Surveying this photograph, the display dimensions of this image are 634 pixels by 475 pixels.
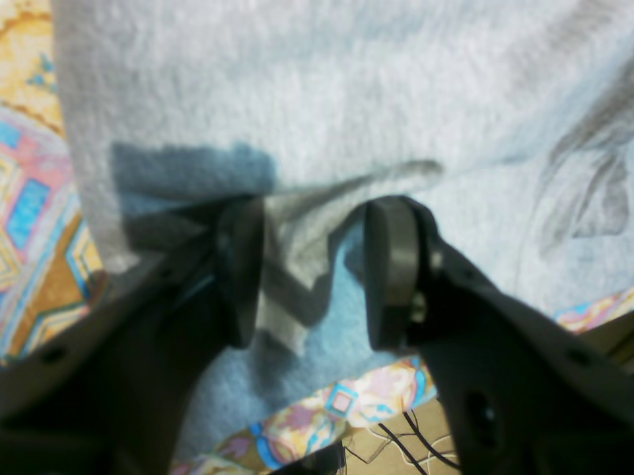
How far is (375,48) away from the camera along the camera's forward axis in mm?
99

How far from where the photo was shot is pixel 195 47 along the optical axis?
8.3 centimetres

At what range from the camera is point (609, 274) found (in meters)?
0.16

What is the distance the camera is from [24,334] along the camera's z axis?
0.12m

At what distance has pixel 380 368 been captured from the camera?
162 millimetres

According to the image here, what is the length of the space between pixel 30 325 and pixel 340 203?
11.0cm

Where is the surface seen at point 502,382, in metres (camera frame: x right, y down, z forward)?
(0.035, 0.028, 0.067)

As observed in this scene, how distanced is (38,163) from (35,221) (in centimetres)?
1.8

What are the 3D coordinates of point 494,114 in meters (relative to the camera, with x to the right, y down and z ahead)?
(0.053, -0.037, 0.106)

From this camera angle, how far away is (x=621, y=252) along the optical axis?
0.16m

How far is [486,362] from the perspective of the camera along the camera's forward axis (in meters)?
0.07

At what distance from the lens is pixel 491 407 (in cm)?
7.0

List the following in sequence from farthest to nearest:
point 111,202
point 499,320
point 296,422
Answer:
point 296,422, point 111,202, point 499,320

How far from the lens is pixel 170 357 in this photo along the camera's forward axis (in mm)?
78

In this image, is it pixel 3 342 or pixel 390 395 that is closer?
pixel 3 342

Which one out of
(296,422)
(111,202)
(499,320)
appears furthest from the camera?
(296,422)

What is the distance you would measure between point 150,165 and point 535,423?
0.10 metres

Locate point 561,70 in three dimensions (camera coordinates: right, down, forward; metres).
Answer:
(0.078, -0.053, 0.112)

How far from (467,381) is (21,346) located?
0.454 ft

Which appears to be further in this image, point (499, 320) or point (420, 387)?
point (420, 387)

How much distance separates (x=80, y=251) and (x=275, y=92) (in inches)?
3.24

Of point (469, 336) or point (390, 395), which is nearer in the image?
point (469, 336)

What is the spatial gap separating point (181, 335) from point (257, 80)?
65 mm
